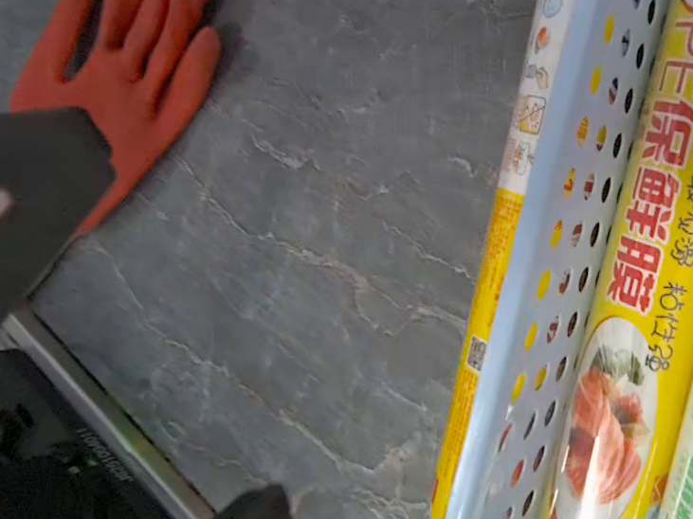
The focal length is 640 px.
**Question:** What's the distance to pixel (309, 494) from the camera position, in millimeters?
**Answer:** The camera is 324 millimeters from pixel (309, 494).

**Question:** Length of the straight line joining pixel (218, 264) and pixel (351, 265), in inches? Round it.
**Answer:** It comes to 3 inches.

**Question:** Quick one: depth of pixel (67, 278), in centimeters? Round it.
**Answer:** 44 centimeters, roughly.

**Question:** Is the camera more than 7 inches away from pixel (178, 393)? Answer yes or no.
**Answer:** Yes

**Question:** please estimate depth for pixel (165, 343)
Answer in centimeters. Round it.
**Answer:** I'd estimate 38 centimeters.

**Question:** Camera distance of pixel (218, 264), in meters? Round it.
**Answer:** Maybe 0.36 meters.

